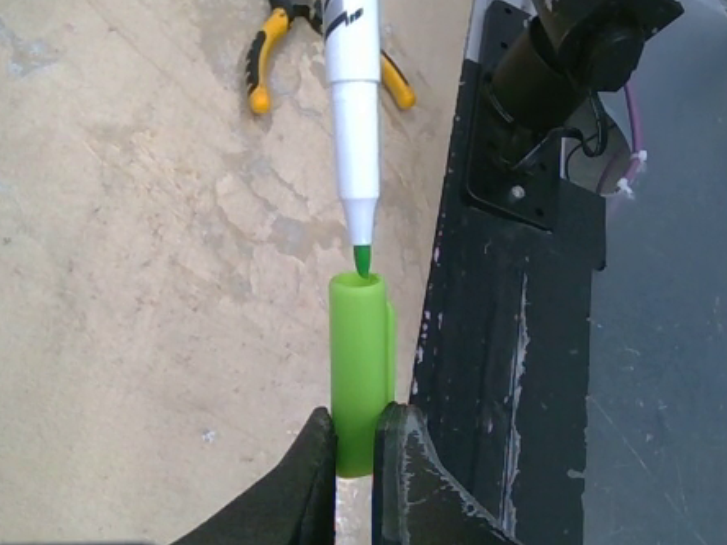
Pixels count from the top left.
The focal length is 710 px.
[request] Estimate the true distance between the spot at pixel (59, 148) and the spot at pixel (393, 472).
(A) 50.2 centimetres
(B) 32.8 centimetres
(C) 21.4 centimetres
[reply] (B) 32.8 centimetres
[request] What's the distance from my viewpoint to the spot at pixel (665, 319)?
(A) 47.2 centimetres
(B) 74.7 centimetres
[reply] (A) 47.2 centimetres
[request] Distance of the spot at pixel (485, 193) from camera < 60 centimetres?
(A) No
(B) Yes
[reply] (B) Yes
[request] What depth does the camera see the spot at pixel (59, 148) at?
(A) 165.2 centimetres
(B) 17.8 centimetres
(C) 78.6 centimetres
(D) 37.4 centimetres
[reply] (D) 37.4 centimetres
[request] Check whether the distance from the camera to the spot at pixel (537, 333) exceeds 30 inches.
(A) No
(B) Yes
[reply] (A) No
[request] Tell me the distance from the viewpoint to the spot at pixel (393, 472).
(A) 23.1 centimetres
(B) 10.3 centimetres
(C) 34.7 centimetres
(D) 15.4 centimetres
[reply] (B) 10.3 centimetres
